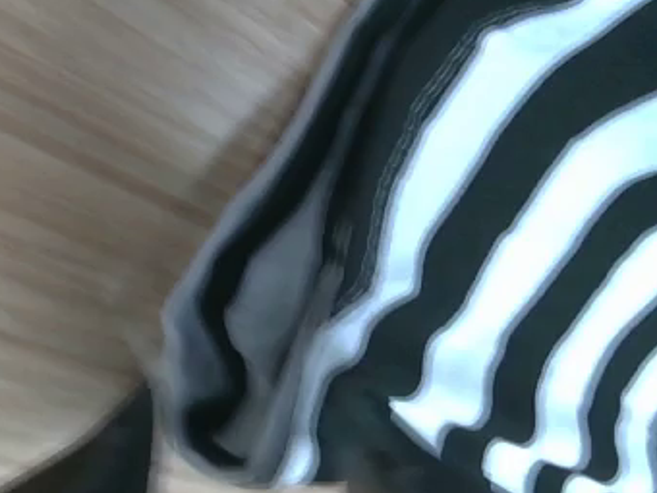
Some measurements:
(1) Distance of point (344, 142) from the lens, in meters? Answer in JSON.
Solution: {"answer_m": 0.140}
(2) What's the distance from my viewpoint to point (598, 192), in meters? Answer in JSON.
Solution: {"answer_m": 0.164}
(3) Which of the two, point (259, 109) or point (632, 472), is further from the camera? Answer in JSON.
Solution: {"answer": "point (632, 472)"}
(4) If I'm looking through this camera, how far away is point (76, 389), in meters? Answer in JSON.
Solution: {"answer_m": 0.139}
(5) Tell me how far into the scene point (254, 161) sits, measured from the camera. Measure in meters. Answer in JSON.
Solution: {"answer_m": 0.136}
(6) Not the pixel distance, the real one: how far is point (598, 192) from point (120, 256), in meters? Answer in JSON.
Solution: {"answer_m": 0.099}
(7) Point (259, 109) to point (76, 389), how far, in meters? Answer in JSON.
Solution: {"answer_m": 0.062}
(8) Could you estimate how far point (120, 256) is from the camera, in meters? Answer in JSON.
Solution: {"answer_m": 0.132}
